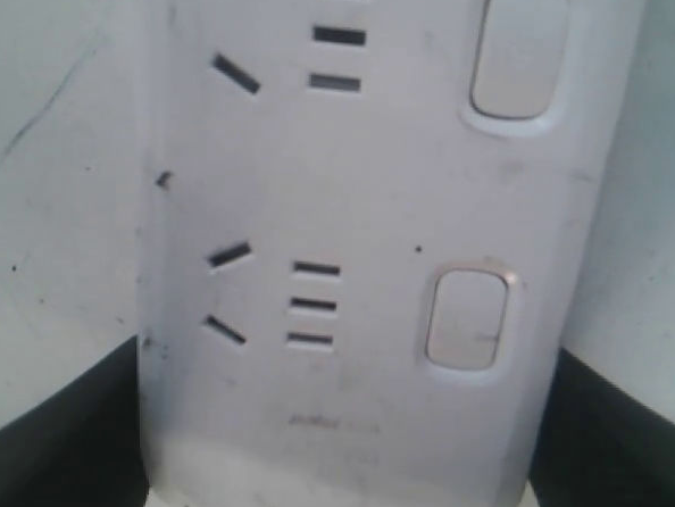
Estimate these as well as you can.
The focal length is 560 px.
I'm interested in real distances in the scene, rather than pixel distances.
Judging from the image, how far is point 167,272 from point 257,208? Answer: Looks like 17 mm.
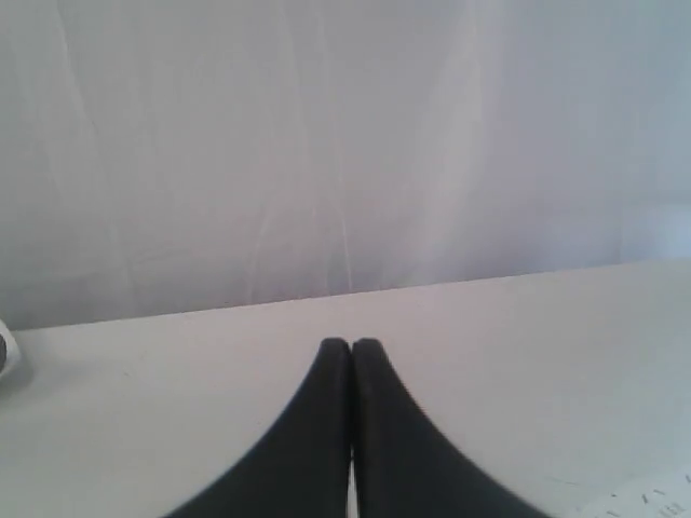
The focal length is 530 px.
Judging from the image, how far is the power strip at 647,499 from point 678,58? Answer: Looks like 600 mm.
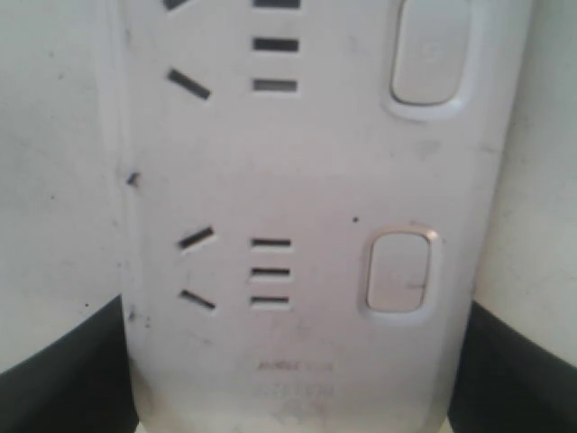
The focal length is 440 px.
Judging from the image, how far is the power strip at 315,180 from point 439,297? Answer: Looks like 32 mm.
